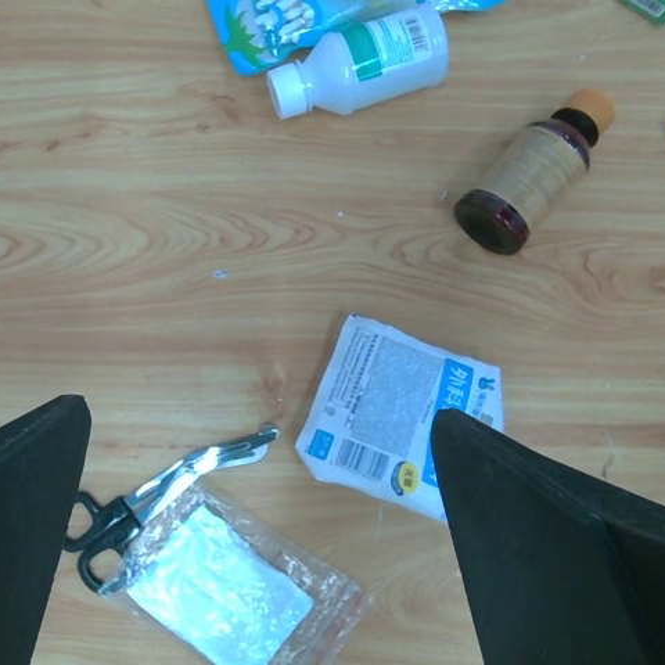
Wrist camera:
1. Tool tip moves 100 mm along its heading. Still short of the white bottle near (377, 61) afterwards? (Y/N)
Y.
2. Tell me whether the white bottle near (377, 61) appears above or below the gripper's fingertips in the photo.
Above.
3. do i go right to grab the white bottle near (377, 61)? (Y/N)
Y.
